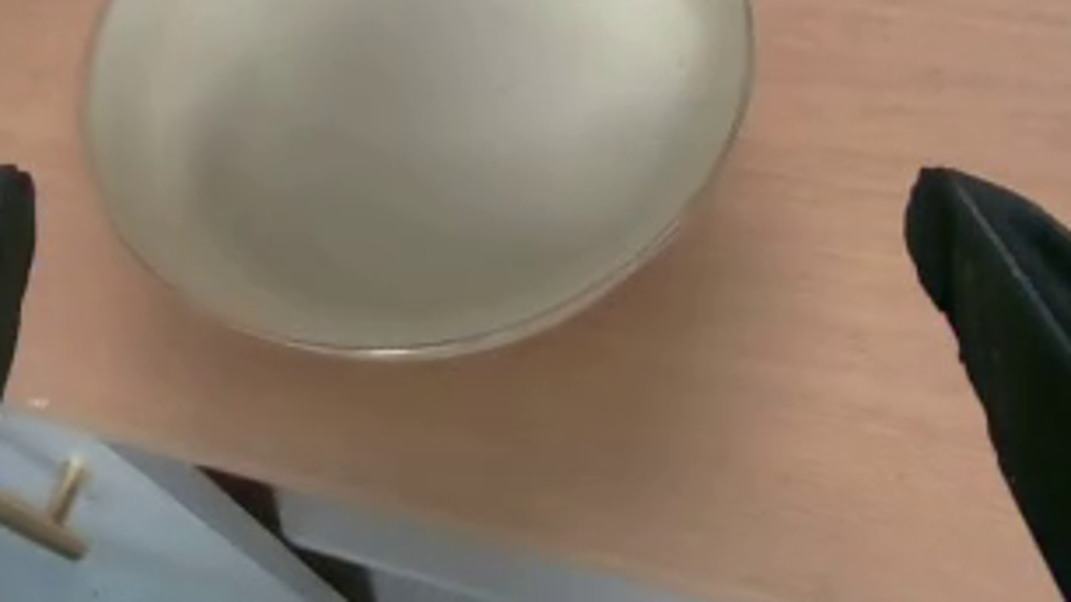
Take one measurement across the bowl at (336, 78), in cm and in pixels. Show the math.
Real size: about 14.2 cm
Edge pixels: (89, 78), (750, 78)
Apparent size = 750 - 89 = 661 px
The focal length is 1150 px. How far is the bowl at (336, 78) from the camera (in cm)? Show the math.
Distance = focal length * real size / apparent size = 1150 * 14.2 / 661 = 24.7 cm
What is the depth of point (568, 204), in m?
0.235
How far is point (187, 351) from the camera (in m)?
0.230
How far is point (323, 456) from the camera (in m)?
0.214
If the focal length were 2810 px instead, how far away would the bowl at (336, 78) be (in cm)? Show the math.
Distance = focal length * real size / apparent size = 2810 * 14.2 / 661 = 60.4 cm
